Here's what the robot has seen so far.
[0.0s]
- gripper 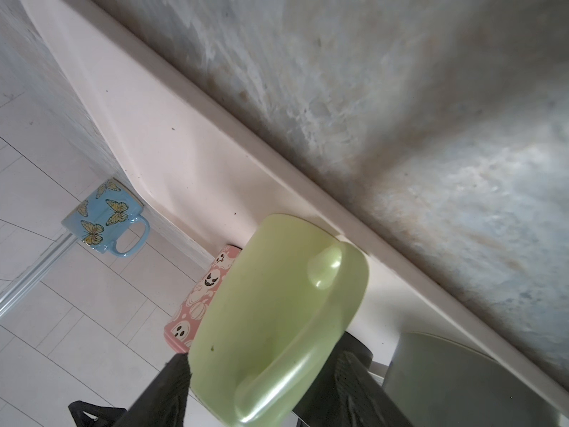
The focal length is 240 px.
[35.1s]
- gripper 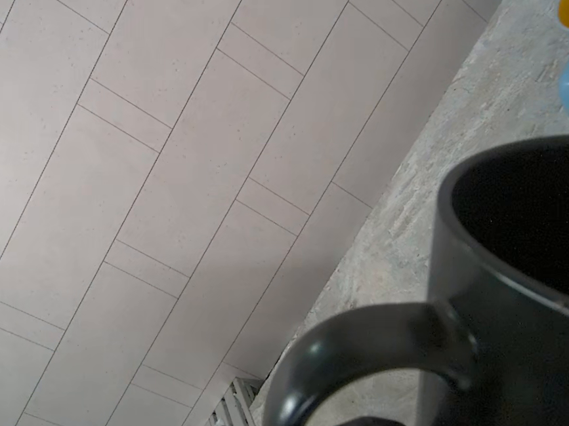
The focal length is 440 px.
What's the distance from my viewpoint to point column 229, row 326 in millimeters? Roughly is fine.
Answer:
The camera depth at point column 229, row 326 is 730 millimeters.
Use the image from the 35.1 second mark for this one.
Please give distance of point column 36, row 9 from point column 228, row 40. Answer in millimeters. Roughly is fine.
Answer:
A straight line from point column 36, row 9 to point column 228, row 40 would be 256 millimeters long.
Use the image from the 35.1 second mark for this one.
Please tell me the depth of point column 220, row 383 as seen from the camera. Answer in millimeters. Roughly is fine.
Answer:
The camera depth at point column 220, row 383 is 755 millimeters.
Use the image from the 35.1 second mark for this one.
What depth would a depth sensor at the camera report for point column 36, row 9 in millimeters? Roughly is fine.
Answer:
Point column 36, row 9 appears at a camera distance of 519 millimeters.
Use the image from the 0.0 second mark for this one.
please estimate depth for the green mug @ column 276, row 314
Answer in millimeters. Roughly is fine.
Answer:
The z-distance from the camera to the green mug @ column 276, row 314 is 118 millimeters.
